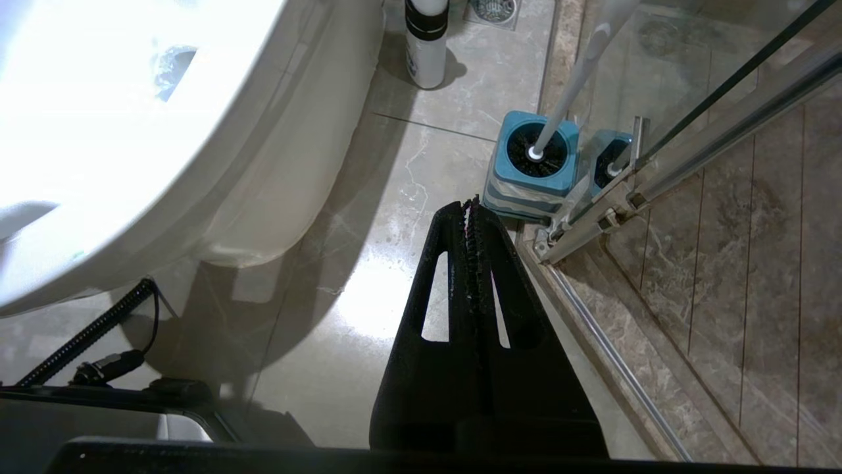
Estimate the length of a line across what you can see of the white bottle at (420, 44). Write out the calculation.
Physical size ~ 5.9 cm
Edge pixels: (406, 44), (445, 44)
Size in pixels = 445 - 406 = 39 px
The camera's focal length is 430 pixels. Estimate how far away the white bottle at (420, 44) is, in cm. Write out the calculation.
Depth = focal length * physical size / size in pixels = 430 * 5.9 / 39 = 65.1 cm
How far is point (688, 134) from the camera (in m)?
0.292
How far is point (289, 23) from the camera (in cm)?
33.2
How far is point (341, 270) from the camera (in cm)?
64.5
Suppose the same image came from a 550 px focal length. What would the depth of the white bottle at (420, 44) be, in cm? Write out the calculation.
Depth = focal length * physical size / size in pixels = 550 * 5.9 / 39 = 83.2 cm
